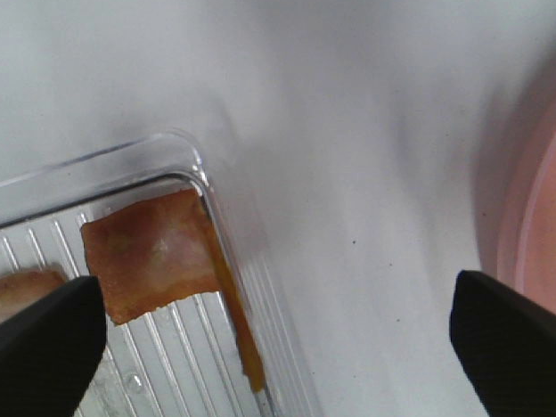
the depth at the spot at [285, 205]?
I'd estimate 18.0 centimeters.
What is the direct line distance between the spot at [303, 135] and the spot at [456, 104]?
~6.1 centimeters
What's the straight distance from the spot at [345, 395] over to the spot at [287, 201]?
The distance is about 9.1 centimeters.
what depth is the spot at [456, 104] at
17.3 centimeters.
What distance separates the spot at [287, 201] from the camera?
Its depth is about 18.0 centimeters.
The spot at [114, 159] is how far from the camera?
Depth: 17.3 centimeters.
Hey, which is nearer the camera, the spot at [345, 395] or the spot at [195, 124]?
It's the spot at [195, 124].
